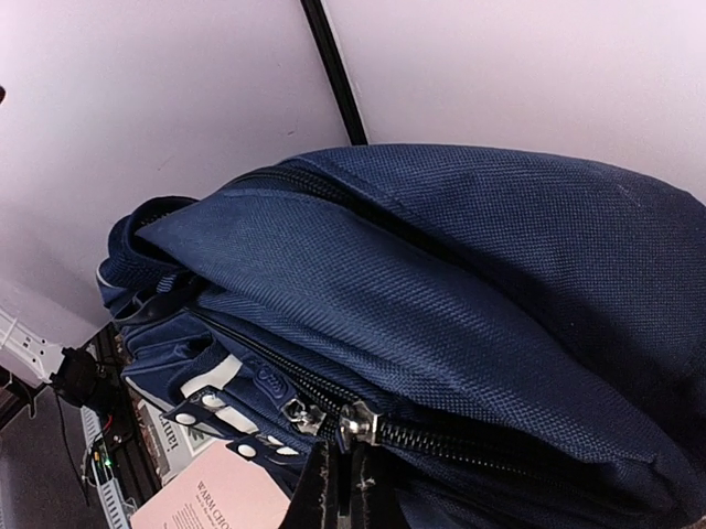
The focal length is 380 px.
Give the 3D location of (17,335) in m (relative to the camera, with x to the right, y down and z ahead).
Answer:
(-0.487, 0.105, 0.411)

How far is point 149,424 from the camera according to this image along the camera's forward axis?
52.3 cm

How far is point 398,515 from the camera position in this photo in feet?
0.197

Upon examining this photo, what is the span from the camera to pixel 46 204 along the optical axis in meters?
0.542

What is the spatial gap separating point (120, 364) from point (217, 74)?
59.1cm

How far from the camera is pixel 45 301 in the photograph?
1.994 feet

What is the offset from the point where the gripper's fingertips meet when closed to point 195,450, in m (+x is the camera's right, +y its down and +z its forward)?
(-0.201, 0.199, 0.351)

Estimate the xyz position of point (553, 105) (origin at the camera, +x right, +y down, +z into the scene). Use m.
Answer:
(0.281, -0.214, 0.422)

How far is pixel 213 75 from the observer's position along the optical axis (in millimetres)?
630

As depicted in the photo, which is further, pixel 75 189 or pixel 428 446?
pixel 75 189

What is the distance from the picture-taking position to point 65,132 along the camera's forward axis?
0.512 m

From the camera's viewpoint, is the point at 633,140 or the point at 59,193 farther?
the point at 59,193

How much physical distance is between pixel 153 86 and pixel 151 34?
98mm

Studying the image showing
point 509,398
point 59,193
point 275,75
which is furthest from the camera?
point 275,75

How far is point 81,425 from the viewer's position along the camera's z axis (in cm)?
55.5

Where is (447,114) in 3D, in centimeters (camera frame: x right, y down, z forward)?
(18.1, -26.3, 60.5)

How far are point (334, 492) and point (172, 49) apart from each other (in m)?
0.725

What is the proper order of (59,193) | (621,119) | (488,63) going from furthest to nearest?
(59,193) → (488,63) → (621,119)

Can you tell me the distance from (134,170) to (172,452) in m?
0.500

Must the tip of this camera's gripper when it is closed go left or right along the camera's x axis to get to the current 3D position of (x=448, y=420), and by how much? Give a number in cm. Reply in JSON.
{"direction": "right", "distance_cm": 2.3}

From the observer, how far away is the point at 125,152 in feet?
1.961

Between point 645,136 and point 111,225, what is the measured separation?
2.856 ft

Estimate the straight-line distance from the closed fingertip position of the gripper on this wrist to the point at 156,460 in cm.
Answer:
54.0

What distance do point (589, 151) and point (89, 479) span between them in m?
0.925

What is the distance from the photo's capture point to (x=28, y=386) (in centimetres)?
63.3

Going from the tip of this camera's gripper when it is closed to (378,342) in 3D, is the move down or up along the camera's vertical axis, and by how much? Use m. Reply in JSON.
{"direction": "up", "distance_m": 0.035}

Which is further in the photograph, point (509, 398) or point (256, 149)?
point (256, 149)
